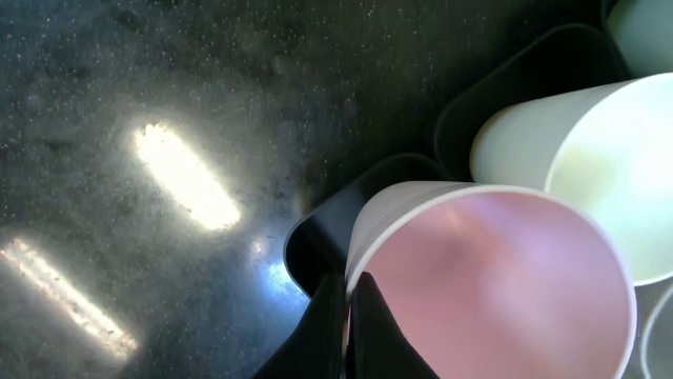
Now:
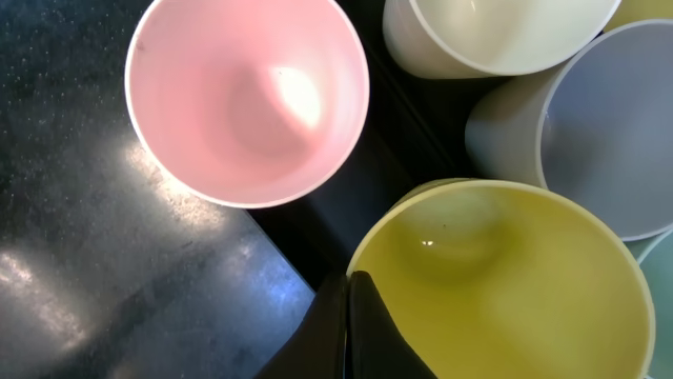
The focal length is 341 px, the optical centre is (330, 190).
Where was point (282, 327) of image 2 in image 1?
on the gripper
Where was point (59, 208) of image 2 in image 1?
[159, 316]
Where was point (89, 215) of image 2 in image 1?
[187, 321]
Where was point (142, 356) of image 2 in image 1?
out of view
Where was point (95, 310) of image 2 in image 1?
out of view
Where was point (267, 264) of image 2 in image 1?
hidden
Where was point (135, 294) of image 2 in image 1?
out of view
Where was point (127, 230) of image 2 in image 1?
[221, 333]
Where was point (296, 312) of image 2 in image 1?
on the gripper
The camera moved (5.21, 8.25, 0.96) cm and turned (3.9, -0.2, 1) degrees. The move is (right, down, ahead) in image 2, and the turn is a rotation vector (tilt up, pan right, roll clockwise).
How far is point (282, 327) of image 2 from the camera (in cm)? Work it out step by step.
Match in image 1: it moves with the camera, so can't triangulate
Estimated depth: about 7.3 cm
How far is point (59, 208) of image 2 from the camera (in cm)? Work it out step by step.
Match in image 1: (159, 316)
Lens distortion: small
With the camera's turn undone = (159, 316) rotated by (-3.9, 0.2, -1) degrees = (158, 346)
Shift in y = 346 - 208 = 138 px
Pixels from centre = 346 - 190 = 156 px
Depth = (focal length * move down - pixels from centre * move ahead) / shift = (341 * 8.25 - 156 * 0.96) / 138 = (2813.25 - 149.76) / 138 = 2663.49 / 138 = 19.3 cm
